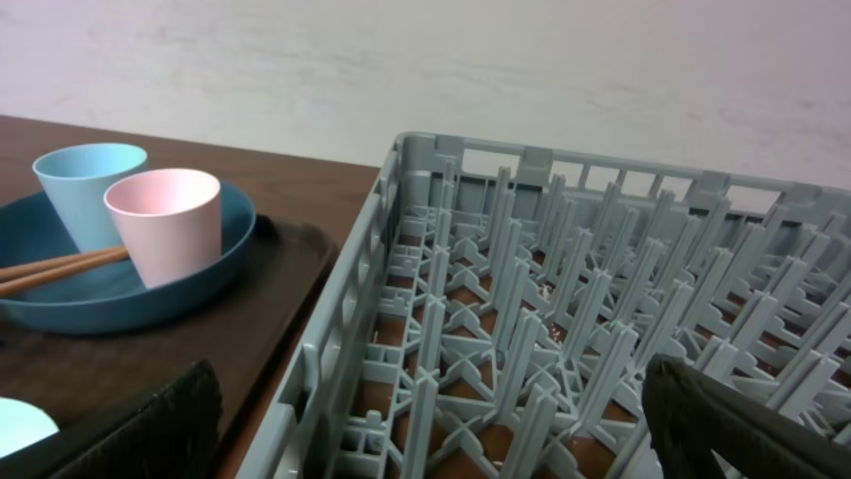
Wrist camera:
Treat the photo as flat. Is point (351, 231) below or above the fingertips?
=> above
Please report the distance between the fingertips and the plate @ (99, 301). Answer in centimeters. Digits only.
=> 26.4
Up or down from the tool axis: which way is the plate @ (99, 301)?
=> down
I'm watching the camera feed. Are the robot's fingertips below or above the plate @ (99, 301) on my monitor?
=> below
